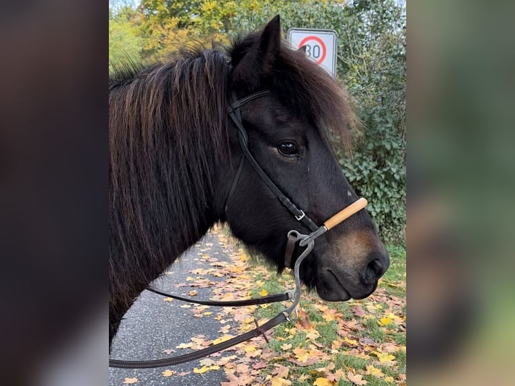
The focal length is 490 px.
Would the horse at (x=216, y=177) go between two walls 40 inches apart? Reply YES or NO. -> YES
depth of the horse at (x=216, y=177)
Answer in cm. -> approx. 97.0 centimetres
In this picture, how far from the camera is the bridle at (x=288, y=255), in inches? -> approx. 39.2 inches
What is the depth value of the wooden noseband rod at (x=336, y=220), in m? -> approx. 0.951 metres
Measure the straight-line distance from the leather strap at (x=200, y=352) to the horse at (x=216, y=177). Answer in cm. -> approx. 36.4 centimetres
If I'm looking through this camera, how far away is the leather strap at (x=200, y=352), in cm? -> approx. 101.5 centimetres
